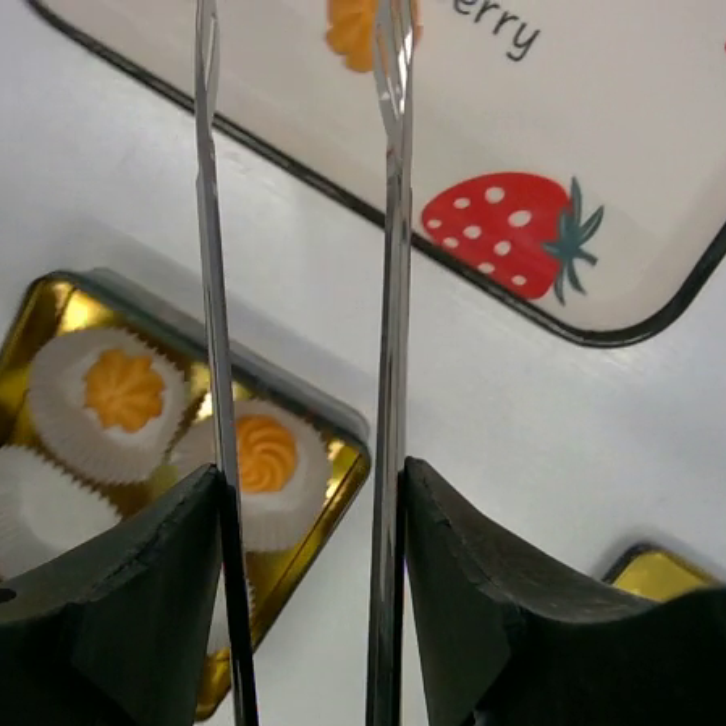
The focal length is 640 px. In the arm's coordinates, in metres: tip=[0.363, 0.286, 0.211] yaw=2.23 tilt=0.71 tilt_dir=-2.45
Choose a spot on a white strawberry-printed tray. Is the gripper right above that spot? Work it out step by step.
White strawberry-printed tray: at (603, 141)
Going straight down, the gripper lands at: (338, 372)
Offset right in the image ≈ 0.125 m
Offset up in the image ≈ 0.108 m
Image right, in the arm's axes = (cos(yaw), sin(yaw)) = (cos(2.23), sin(2.23)) = (-0.612, 0.790)
Image up, in the arm's axes = (-sin(yaw), cos(yaw)) = (-0.790, -0.612)
Move = offset right × image right + offset up × image up = 0.125 × (-0.612, 0.790) + 0.108 × (-0.790, -0.612) = (-0.162, 0.033) m
Target = tip + move = (0.363, 0.286) + (-0.162, 0.033) = (0.201, 0.319) m
Distance to move = √((-0.162)² + 0.033²) = 0.165 m
Lined up (within 0.02 m)? 0.165 ≥ 0.02, so no
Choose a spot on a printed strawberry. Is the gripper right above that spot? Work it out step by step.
Printed strawberry: at (511, 225)
Going straight down, the gripper lands at: (338, 372)
Offset right in the image ≈ 0.084 m
Offset up in the image ≈ 0.071 m
Image right, in the arm's axes = (cos(yaw), sin(yaw)) = (cos(2.23), sin(2.23)) = (-0.612, 0.790)
Image up, in the arm's axes = (-sin(yaw), cos(yaw)) = (-0.790, -0.612)
Move = offset right × image right + offset up × image up = 0.084 × (-0.612, 0.790) + 0.071 × (-0.790, -0.612) = (-0.107, 0.023) m
Target = tip + move = (0.363, 0.286) + (-0.107, 0.023) = (0.256, 0.309) m
Distance to move = √((-0.107)² + 0.023²) = 0.109 m
Lined up (within 0.02 m)? 0.109 ≥ 0.02, so no
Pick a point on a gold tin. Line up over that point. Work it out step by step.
Gold tin: at (62, 299)
Going straight down, the gripper lands at: (338, 372)
Offset right in the image ≈ -0.121 m
Offset up in the image ≈ 0.040 m
Image right, in the arm's axes = (cos(yaw), sin(yaw)) = (cos(2.23), sin(2.23)) = (-0.612, 0.790)
Image up, in the arm's axes = (-sin(yaw), cos(yaw)) = (-0.790, -0.612)
Move = offset right × image right + offset up × image up = -0.121 × (-0.612, 0.790) + 0.040 × (-0.790, -0.612) = (0.042, -0.120) m
Target = tip + move = (0.363, 0.286) + (0.042, -0.120) = (0.405, 0.166) m
Distance to move = √(0.042² + (-0.120)²) = 0.127 m
Lined up already (within 0.02 m)? 0.127 ≥ 0.02, so no
